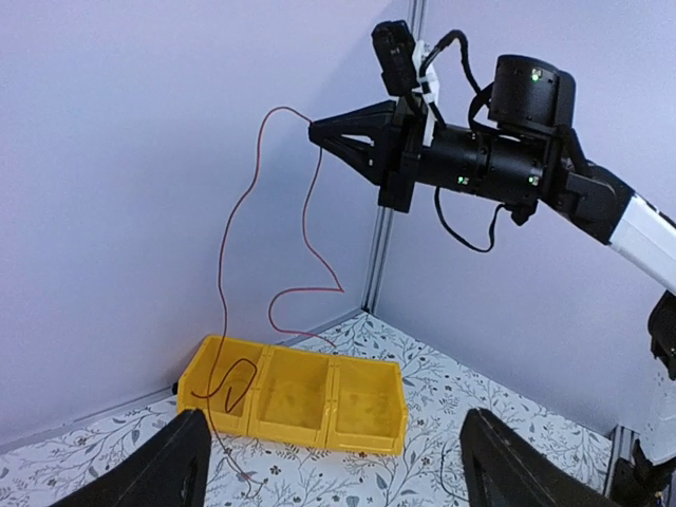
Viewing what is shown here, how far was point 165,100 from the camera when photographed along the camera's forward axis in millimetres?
442

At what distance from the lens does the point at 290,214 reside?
2.293ft

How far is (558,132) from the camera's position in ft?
0.809

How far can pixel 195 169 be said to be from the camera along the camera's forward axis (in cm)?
52.0

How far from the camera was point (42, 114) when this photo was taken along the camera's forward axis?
324 mm

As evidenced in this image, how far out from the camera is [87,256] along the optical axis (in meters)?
0.430

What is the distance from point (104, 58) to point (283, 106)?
317 mm

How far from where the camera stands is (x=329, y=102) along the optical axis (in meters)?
0.668

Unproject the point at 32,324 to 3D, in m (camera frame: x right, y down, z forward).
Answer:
(-0.436, 0.110, 0.385)

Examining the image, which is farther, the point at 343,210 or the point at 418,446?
the point at 343,210

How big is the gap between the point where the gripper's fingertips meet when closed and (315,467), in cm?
48.1

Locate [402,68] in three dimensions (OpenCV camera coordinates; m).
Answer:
(0.047, -0.124, 0.223)

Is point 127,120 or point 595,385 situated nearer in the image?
point 127,120

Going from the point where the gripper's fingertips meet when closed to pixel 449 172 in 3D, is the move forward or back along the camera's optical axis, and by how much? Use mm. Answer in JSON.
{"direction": "forward", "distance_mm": 181}

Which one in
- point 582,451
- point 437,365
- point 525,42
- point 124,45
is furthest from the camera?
point 437,365

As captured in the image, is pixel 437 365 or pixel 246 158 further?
pixel 437 365

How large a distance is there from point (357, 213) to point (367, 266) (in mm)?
173

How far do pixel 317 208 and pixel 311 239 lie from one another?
0.067 m

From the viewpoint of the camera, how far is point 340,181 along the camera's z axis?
76.8 cm

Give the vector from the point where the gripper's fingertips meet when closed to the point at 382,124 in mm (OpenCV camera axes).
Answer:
(37, -149, 174)

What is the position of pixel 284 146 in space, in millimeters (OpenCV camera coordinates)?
(-90, -185, 630)

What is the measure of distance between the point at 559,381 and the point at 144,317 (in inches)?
33.56

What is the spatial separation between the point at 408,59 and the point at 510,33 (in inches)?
23.95

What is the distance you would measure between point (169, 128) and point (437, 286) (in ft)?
2.247

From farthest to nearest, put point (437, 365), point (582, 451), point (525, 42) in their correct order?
point (437, 365) > point (525, 42) > point (582, 451)

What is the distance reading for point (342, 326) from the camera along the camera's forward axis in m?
0.873

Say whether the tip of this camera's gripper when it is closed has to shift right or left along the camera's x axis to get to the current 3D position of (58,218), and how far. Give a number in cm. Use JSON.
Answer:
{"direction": "left", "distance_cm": 36.9}
